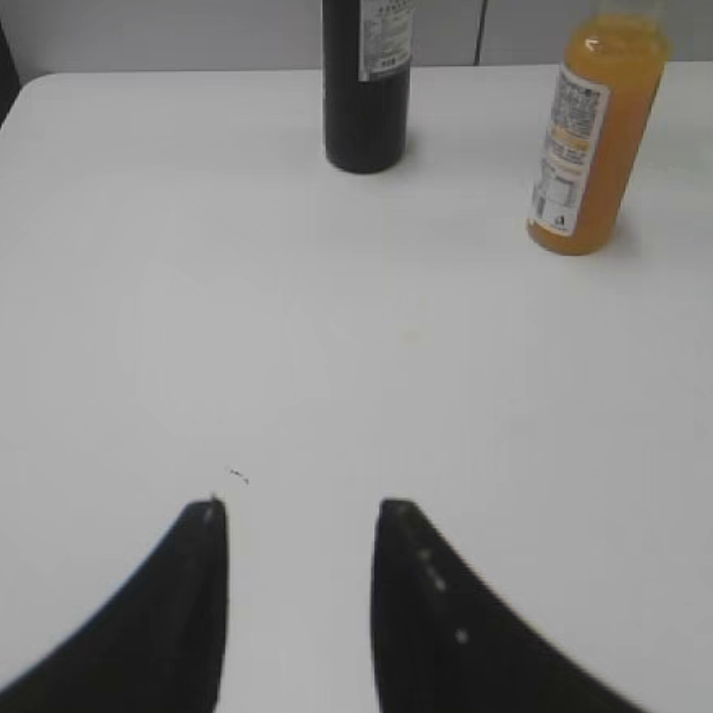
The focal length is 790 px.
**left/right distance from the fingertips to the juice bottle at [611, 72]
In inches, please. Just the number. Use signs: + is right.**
6.5

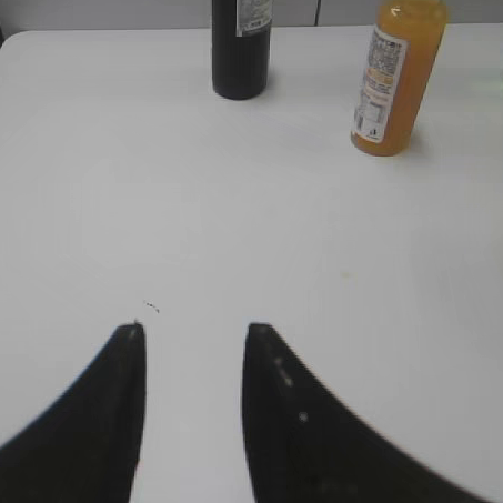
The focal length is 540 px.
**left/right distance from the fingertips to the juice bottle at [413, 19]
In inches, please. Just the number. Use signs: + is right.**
6.6

